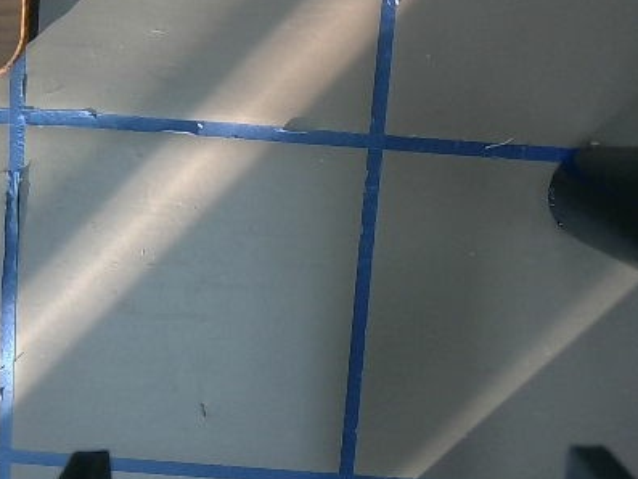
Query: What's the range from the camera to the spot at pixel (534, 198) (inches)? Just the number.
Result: 20.0
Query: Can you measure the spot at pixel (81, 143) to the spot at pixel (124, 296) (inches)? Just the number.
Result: 4.2
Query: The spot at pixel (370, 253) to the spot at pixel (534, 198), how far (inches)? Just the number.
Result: 4.6
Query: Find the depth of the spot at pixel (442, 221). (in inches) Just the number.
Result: 19.9
